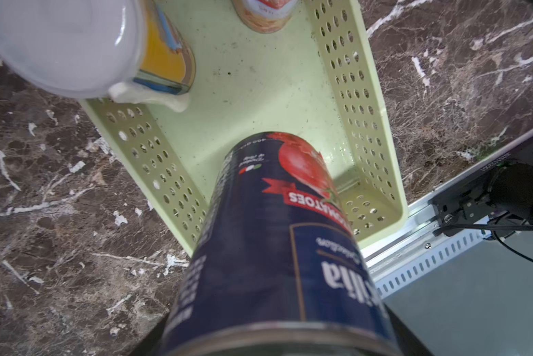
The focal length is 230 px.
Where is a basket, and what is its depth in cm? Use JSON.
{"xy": [295, 79], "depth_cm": 25.3}
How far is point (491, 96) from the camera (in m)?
0.30
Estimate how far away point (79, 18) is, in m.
0.10
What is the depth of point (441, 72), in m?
0.28
